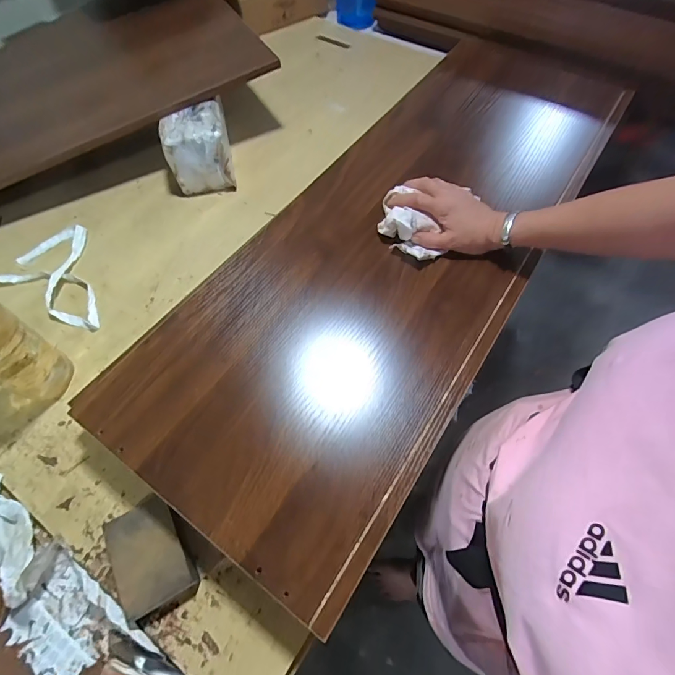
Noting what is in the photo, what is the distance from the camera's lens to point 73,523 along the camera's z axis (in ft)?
1.44

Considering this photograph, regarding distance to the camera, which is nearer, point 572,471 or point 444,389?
point 572,471

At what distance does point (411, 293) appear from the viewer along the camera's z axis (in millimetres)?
508

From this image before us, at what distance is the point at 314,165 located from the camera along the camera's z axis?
75.7 centimetres

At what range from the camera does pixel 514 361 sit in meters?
1.41

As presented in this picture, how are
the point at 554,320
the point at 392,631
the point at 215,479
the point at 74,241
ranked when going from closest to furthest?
1. the point at 215,479
2. the point at 74,241
3. the point at 392,631
4. the point at 554,320

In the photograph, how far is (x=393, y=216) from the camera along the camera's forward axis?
532 mm

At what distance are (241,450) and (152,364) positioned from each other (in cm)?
15.4

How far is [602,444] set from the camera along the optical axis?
236mm

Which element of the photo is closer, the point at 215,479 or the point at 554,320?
the point at 215,479

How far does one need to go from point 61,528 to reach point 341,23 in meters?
1.20

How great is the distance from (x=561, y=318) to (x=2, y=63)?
178.7 cm

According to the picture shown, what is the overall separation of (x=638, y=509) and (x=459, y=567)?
0.634ft

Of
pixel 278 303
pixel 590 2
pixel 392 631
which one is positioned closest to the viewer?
pixel 278 303

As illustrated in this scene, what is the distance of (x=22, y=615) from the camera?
0.41 meters

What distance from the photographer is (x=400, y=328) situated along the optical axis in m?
0.49

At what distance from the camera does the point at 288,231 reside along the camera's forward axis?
1.823 feet

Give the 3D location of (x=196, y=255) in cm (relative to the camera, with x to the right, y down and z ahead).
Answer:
(-23.5, -13.6, 64.0)

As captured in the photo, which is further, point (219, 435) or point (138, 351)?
point (138, 351)

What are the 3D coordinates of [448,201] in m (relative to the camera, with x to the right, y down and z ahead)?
(0.151, -0.184, 0.522)

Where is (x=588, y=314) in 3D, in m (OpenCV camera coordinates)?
(0.944, -0.085, 1.442)

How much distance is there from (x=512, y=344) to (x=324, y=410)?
4.083 ft

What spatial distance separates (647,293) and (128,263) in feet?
5.27
